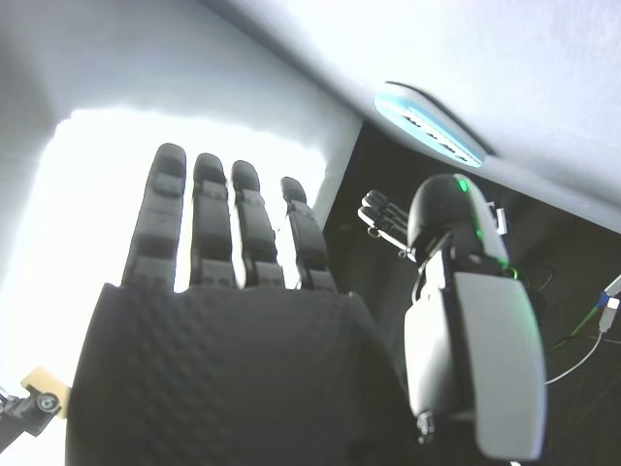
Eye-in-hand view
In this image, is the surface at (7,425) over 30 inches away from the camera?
nope
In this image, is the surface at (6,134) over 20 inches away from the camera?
nope
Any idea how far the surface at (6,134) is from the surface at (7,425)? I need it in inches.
12.2
